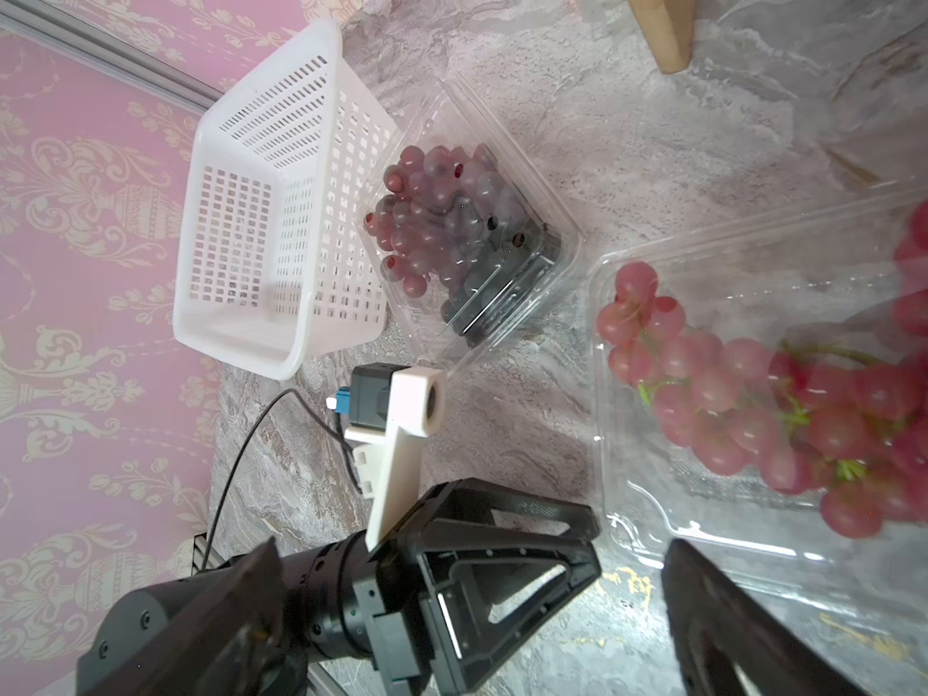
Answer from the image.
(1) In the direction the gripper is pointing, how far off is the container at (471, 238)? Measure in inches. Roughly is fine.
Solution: 7 inches
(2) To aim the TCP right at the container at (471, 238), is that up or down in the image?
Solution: up
